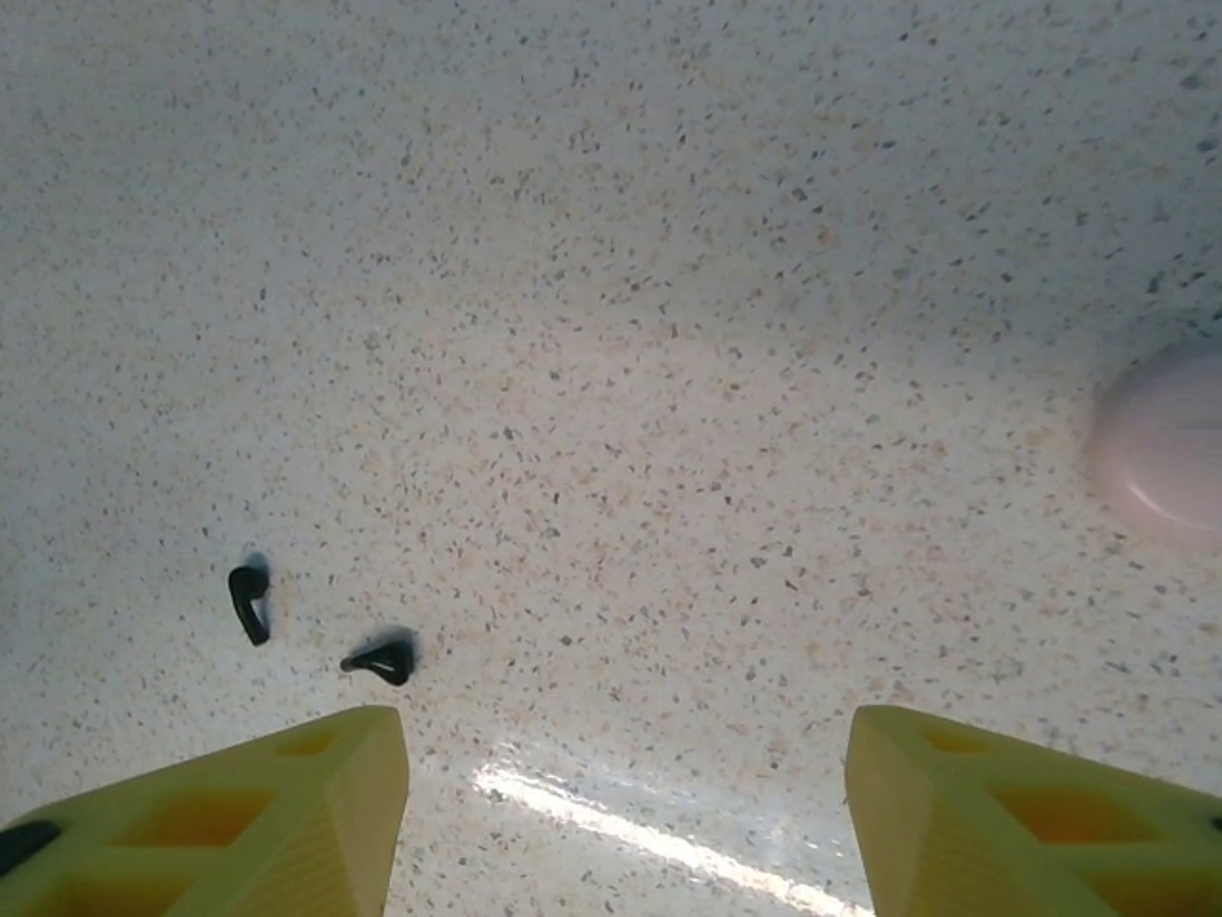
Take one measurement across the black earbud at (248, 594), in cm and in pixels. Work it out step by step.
Actual span ≈ 2.8 cm
Edge pixels: (248, 566), (248, 637)
Span in the image = 637 - 566 = 71 px
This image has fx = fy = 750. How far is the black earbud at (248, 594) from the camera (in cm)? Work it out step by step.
Distance from the camera = focal length · actual span / span in the image = 750 · 2.8 / 71 = 29.6 cm
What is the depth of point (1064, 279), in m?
0.201
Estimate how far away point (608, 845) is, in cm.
24.3
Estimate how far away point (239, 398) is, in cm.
31.7
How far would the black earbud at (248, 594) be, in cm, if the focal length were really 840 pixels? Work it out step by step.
Distance from the camera = focal length · actual span / span in the image = 840 · 2.8 / 71 = 33.1 cm
